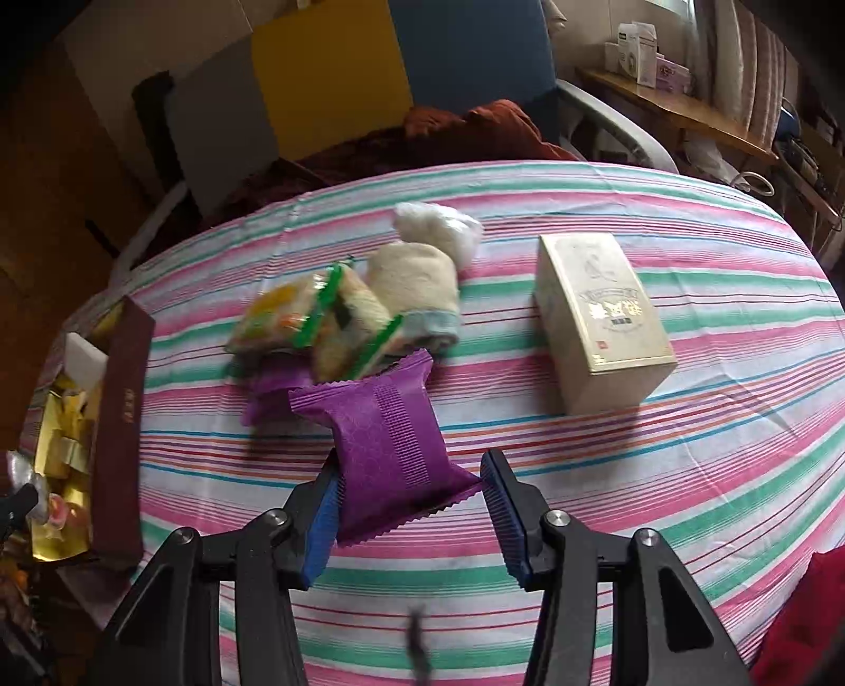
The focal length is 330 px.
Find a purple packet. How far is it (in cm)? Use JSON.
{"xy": [400, 475], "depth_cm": 10.0}
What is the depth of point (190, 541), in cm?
6.1
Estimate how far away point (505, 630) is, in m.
0.12
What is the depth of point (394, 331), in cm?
15.9
